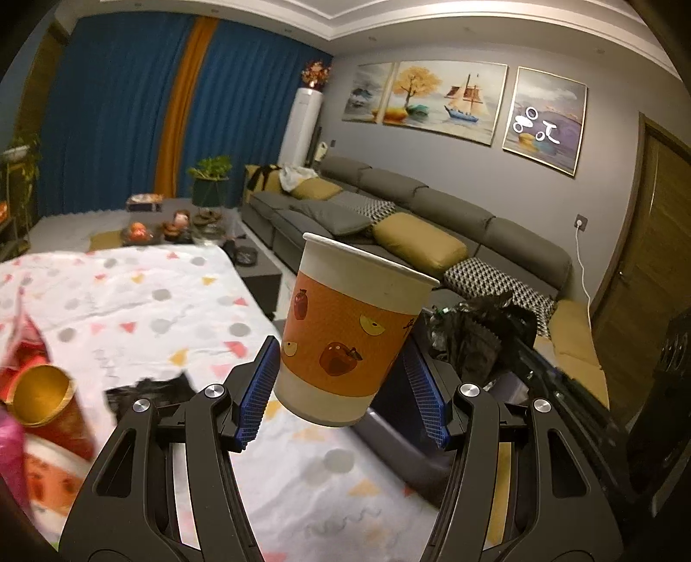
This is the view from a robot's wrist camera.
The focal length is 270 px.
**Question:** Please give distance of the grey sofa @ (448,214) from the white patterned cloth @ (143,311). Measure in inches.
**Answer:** 72.8 in

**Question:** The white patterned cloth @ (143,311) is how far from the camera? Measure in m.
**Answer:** 0.309 m

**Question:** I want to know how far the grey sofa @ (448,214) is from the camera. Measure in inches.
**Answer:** 68.8 in

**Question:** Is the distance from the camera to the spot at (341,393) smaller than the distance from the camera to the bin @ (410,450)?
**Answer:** Yes

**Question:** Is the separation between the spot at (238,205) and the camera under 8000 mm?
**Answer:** Yes

